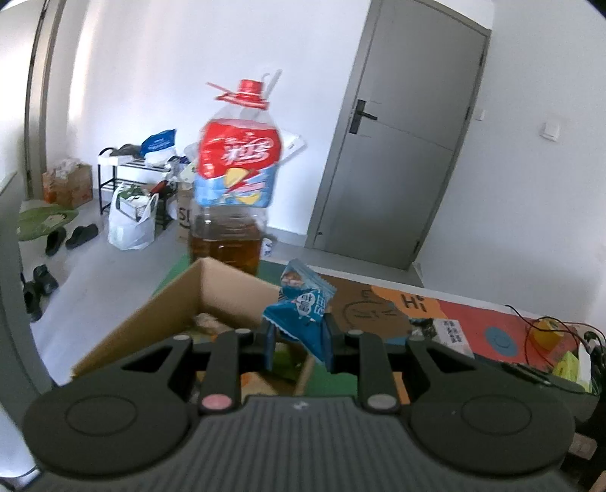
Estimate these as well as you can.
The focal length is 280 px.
<question>What's the z-distance of the point at <492, 277> from the camera? (in centimetres) Number only.</question>
<answer>119.3</answer>
<question>the depth at the blue snack packet located at <303, 309>? (in centimetres) Number only.</question>
<answer>13.9</answer>
<question>From where this photo was taken, how far away is the cardboard box located at <159, 322>? (in centimetres) Number only.</question>
<answer>25.0</answer>
<question>Tell me the distance from the viewpoint to the point at <71, 282>. (in centimetres) Number only.</question>
<answer>118.8</answer>
<question>Give the depth of the point at <277, 206> relative to the camera. (in centimetres) Number only.</question>
<answer>197.9</answer>
<question>What depth would a depth sensor at the camera report for the point at <110, 356>? (in centimetres) Number only.</question>
<answer>18.2</answer>
<question>the point at <482, 307> vs the point at <130, 243>, which is further away</question>
<answer>point at <130, 243></answer>
